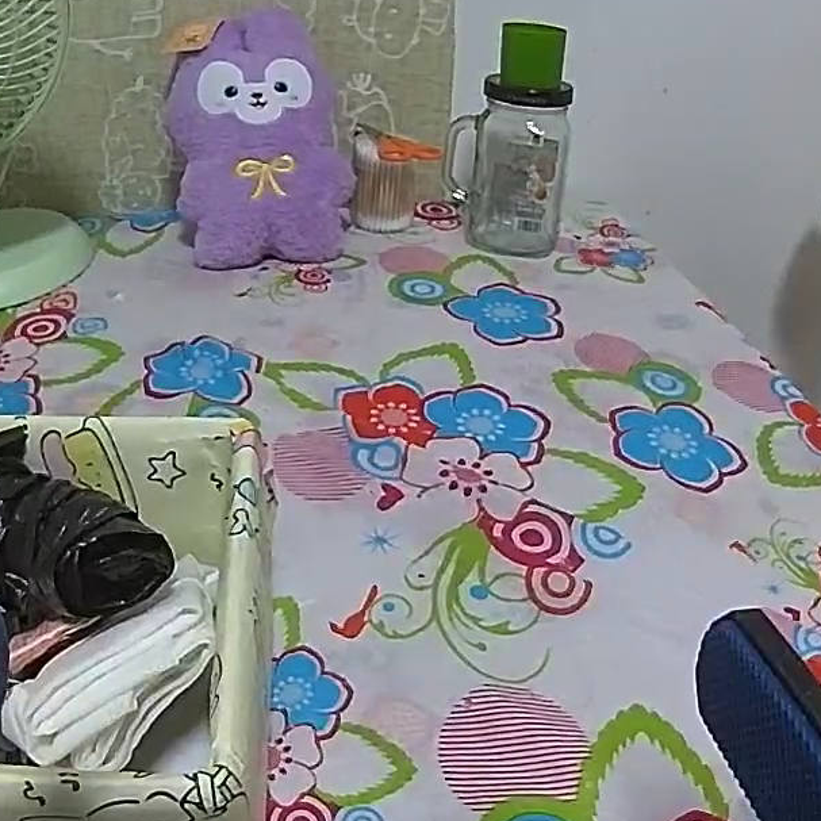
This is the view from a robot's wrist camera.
<question>Imagine arms parked at each side of the frame. Which arm, right or left, would need to stretch less to reach the purple plush toy seen at (259, 152)?</question>
<answer>Left.</answer>
<question>Which of the green lid seen at (533, 56) or the purple plush toy seen at (259, 152) does not have the other one to its left, from the camera's view?</question>
<answer>The purple plush toy.</answer>
